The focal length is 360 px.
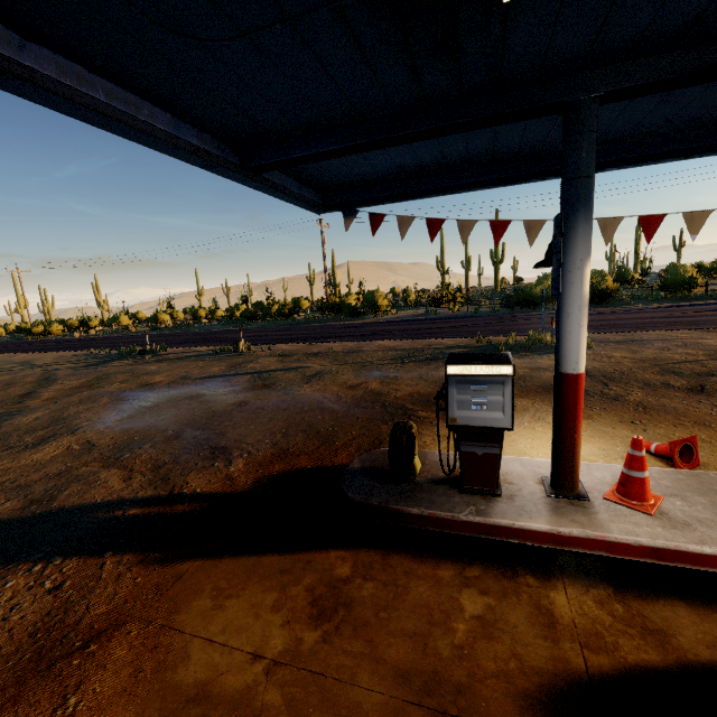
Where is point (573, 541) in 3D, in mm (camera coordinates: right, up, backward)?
(2028, -1731, -3389)

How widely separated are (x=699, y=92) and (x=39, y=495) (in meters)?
9.46

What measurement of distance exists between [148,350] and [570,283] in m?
19.4

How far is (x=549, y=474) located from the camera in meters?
4.36

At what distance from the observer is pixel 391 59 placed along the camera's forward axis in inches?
110

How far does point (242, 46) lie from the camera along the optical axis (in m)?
2.52

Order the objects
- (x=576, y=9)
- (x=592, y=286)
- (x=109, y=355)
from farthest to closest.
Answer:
(x=592, y=286), (x=109, y=355), (x=576, y=9)

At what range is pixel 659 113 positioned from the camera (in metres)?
4.13

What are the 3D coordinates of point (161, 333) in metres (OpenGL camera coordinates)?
(-16.89, 2.17, -30.80)

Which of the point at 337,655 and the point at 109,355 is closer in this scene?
the point at 337,655

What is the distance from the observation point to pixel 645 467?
11.9ft

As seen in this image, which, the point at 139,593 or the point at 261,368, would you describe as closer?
the point at 139,593

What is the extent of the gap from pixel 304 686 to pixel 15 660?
232cm

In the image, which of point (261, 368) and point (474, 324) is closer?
point (261, 368)

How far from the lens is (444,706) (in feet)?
7.32

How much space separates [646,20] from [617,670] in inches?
176

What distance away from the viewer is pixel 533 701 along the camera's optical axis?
7.29 feet

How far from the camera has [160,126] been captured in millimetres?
3240

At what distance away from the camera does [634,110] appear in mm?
3994

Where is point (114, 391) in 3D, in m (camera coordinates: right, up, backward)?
(-7.60, -1.03, -11.18)

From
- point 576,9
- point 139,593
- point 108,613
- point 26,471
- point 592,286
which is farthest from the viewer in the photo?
point 592,286

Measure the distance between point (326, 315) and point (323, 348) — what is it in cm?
1486

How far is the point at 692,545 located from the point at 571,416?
1.37 metres
